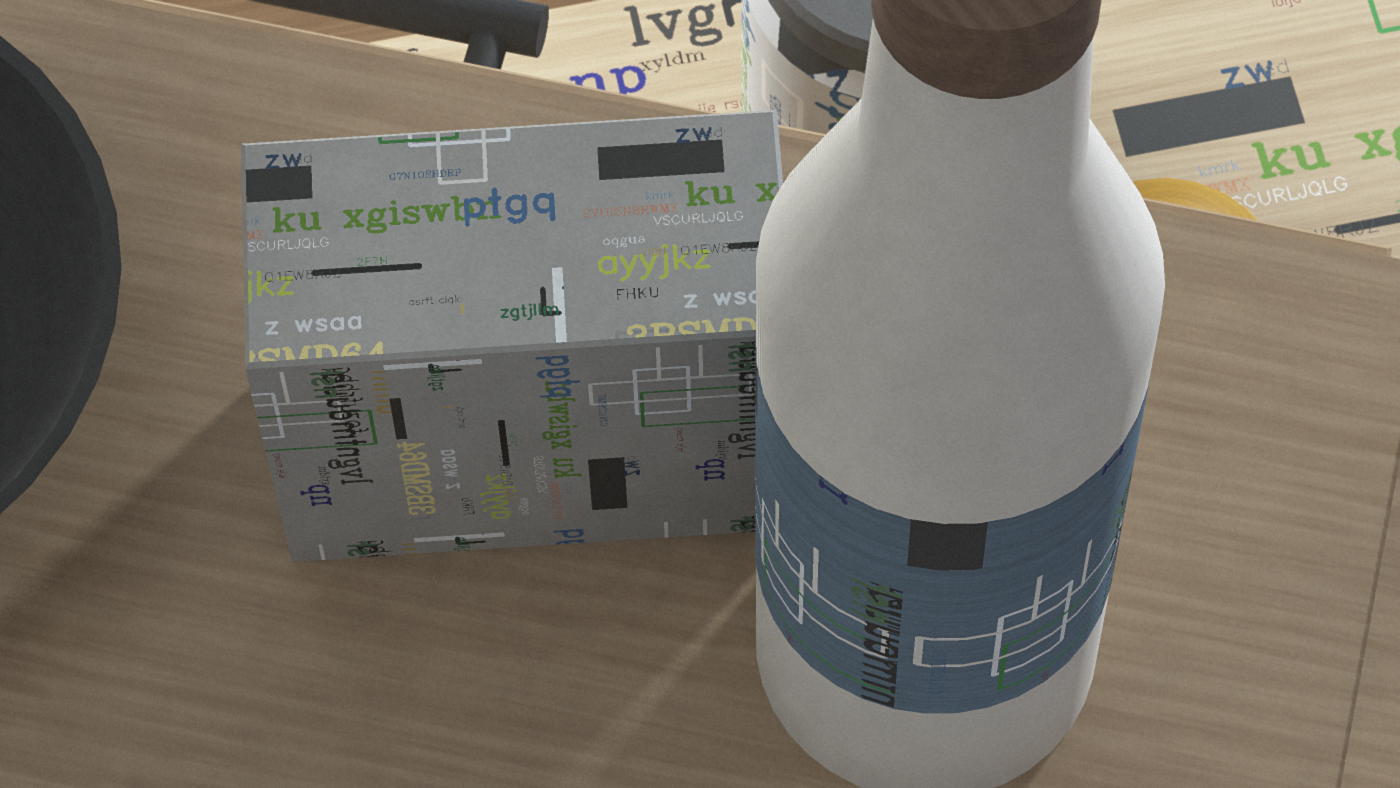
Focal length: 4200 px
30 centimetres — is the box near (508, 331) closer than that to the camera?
no
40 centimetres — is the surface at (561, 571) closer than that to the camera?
no
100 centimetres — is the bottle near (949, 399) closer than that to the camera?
yes
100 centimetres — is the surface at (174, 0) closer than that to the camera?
no
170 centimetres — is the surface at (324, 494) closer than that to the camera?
yes
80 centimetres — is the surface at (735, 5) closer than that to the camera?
no
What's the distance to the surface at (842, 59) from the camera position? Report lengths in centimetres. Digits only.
108
